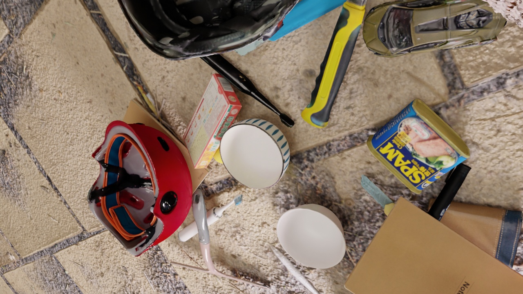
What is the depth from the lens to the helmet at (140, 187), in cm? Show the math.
Edge pixels: (139, 123), (139, 255)
Actual span across the view ~ 24.8 cm
Span in the image = 255 - 123 = 132 px
Focal length ~ 370 px
Depth = focal length * actual span / span in the image = 370 * 24.8 / 132 = 69.5 cm
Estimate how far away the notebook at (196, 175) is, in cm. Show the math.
Edge pixels: (127, 107), (201, 182)
Actual span across the view ~ 21.9 cm
Span in the image = sqrt((201 - 127)**2 + (182 - 107)**2) = 105 px
Depth = focal length * actual span / span in the image = 370 * 21.9 / 105 = 77.2 cm
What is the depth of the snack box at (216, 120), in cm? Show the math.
Edge pixels: (232, 87), (194, 166)
Actual span across the view ~ 15.2 cm
Span in the image = sqrt((232 - 194)**2 + (166 - 87)**2) = 88 px
Depth = focal length * actual span / span in the image = 370 * 15.2 / 88 = 63.9 cm
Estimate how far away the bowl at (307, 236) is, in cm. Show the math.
Edge pixels: (276, 235), (343, 235)
Actual span across the view ~ 11.3 cm
Span in the image = 343 - 276 = 67 px
Depth = focal length * actual span / span in the image = 370 * 11.3 / 67 = 62.4 cm
